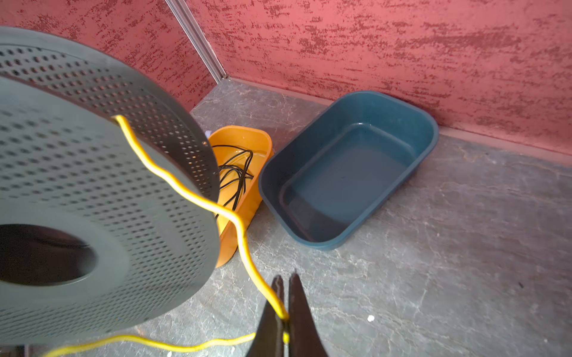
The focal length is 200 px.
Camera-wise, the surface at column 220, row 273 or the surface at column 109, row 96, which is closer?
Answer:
Weighing the surface at column 220, row 273 against the surface at column 109, row 96 for camera distance, the nearer is the surface at column 109, row 96.
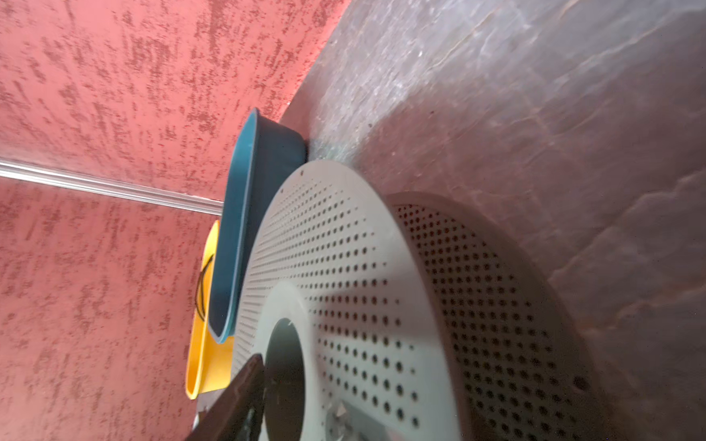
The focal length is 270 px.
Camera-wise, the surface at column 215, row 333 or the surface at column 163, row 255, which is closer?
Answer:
Weighing the surface at column 215, row 333 against the surface at column 163, row 255 for camera distance, the nearer is the surface at column 215, row 333.
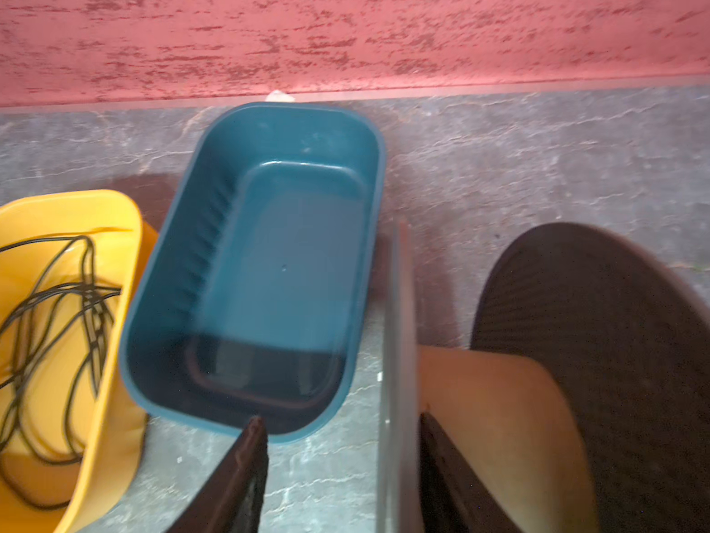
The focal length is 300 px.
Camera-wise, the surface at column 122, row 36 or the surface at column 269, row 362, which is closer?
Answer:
Weighing the surface at column 122, row 36 against the surface at column 269, row 362 for camera distance, the nearer is the surface at column 269, row 362.
